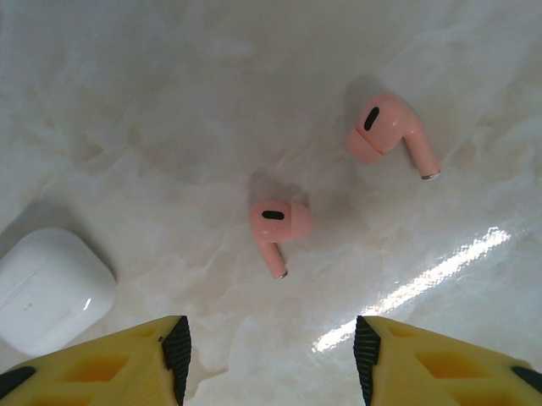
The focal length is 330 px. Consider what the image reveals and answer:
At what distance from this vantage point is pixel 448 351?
0.228 ft

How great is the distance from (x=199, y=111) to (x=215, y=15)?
0.103 ft

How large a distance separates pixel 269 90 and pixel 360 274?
7.6 centimetres

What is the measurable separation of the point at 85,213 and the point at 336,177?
10.5 cm

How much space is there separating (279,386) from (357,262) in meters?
0.07

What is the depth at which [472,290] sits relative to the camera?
123 mm

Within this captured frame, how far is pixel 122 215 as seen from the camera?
5.38 inches

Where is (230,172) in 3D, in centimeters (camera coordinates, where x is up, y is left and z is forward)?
(1.2, 1.5, 12.4)

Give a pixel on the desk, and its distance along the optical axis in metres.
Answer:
(152, 94), 0.119 metres

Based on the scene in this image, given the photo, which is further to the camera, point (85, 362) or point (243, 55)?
point (243, 55)

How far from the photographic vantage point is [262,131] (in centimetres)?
11.7

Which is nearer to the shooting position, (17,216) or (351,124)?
(351,124)

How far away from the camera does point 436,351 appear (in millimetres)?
70

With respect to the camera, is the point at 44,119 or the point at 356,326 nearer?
the point at 356,326

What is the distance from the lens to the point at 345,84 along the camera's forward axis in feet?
0.36

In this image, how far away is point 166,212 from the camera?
0.437 ft

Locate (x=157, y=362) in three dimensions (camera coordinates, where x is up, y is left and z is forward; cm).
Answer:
(-3.3, 2.4, 7.1)

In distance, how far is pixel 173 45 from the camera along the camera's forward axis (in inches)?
4.45
